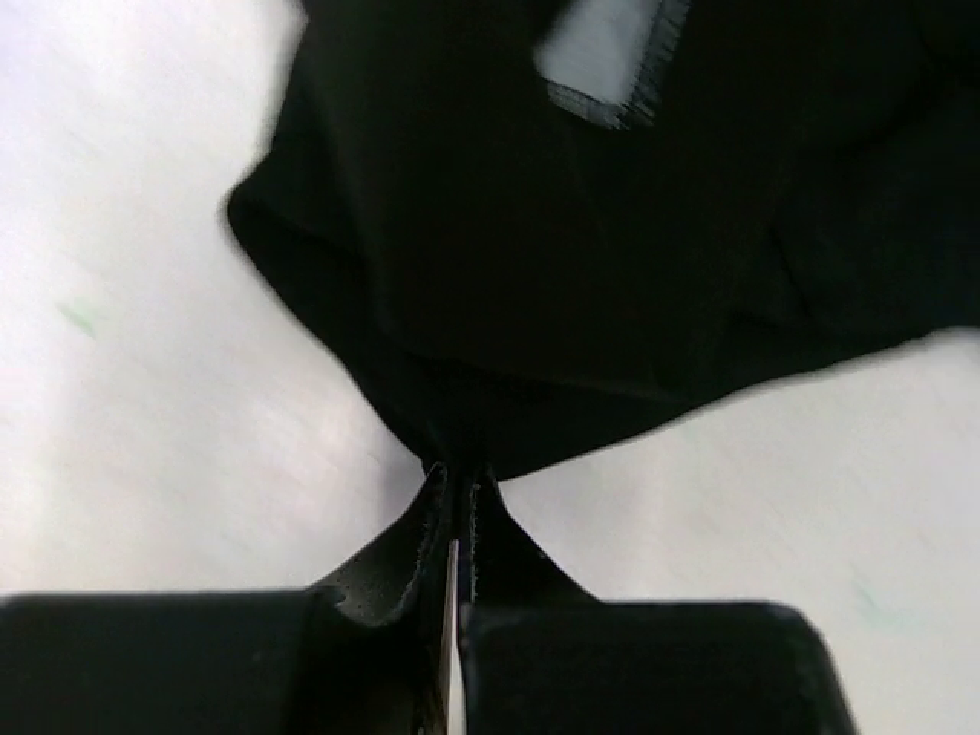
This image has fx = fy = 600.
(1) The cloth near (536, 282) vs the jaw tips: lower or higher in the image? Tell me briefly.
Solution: The cloth near (536, 282) is higher in the image.
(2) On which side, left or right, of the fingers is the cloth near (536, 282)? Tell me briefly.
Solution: With the gripper as reference, the cloth near (536, 282) sits to the right.
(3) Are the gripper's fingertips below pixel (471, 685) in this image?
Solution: No.
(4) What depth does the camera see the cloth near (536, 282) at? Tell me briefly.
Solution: From the lens, the cloth near (536, 282) is about 13.9 centimeters away.
